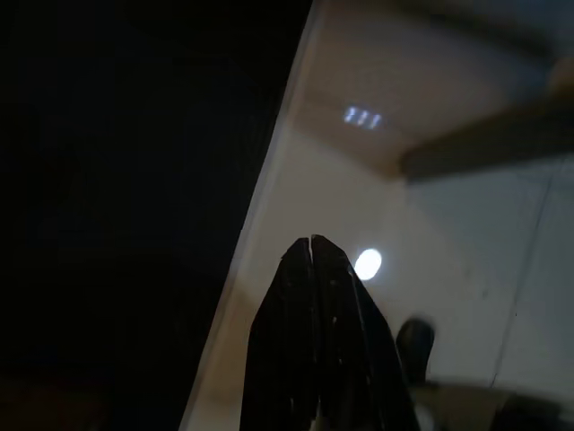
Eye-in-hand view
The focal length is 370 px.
What's the distance from my viewpoint to the surface at 303,171? Answer in inches. Number only. -> 26.7
Looking at this photo, is the surface at 356,299 farther from the camera than the surface at 273,173? -> No.
I'd like the distance from the camera to the surface at 313,21. Answer in inches. Number only. -> 28.3
How far from the camera would you say the surface at 388,189 is? Answer in inches. Number only. -> 27.9
What's the distance to the surface at 221,272 from the camera position? Answer in inches. Number only. -> 25.9
Find the depth of the surface at 305,74. Answer in inches. Number only. -> 27.3
